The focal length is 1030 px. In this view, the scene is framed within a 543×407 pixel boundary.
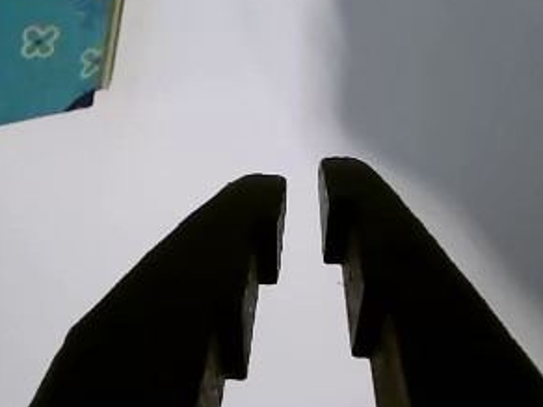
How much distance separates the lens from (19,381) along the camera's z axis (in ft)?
1.04

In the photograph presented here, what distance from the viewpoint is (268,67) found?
197 mm

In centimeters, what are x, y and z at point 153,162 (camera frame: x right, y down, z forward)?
(-2.7, -0.9, 23.6)

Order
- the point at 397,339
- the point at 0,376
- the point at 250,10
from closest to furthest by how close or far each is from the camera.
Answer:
1. the point at 397,339
2. the point at 250,10
3. the point at 0,376

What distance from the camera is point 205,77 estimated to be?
0.21m

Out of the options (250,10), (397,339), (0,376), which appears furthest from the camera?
(0,376)

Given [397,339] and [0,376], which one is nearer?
[397,339]

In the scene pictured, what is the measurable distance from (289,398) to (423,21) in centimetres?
9.0

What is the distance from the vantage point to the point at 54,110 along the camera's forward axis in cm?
23.7

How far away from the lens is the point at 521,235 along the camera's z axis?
0.526 ft

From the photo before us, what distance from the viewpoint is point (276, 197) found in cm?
10.7

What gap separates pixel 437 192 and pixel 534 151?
0.02 meters

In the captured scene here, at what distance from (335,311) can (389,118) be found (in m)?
0.04

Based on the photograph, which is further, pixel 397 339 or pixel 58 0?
pixel 58 0

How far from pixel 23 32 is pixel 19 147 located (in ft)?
0.27

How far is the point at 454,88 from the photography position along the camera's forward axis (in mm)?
164

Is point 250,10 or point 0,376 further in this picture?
point 0,376

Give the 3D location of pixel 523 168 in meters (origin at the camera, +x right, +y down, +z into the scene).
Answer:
(0.040, -0.005, 0.157)

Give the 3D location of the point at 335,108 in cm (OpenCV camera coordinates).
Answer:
(1.2, -1.7, 18.6)

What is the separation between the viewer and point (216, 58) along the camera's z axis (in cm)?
20.9

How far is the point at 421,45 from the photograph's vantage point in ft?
0.55

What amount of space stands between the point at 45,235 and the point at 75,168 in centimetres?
3.0
